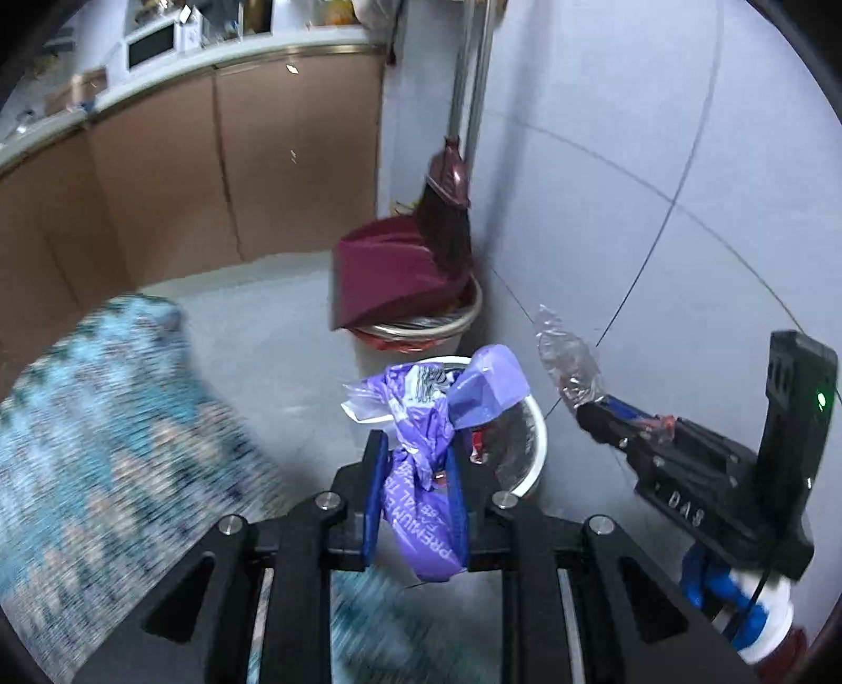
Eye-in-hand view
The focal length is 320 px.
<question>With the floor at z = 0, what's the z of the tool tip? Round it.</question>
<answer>21 inches</answer>
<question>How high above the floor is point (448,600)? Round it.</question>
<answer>0 inches</answer>
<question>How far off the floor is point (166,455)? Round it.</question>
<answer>19 inches</answer>
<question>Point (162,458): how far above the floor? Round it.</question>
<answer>19 inches</answer>
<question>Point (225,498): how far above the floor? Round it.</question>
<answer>19 inches</answer>
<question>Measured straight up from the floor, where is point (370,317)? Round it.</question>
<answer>12 inches</answer>
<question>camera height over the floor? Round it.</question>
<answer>26 inches</answer>
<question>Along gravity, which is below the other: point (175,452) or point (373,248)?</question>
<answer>Point (373,248)</answer>
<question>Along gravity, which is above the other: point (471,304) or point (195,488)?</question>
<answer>Point (195,488)</answer>
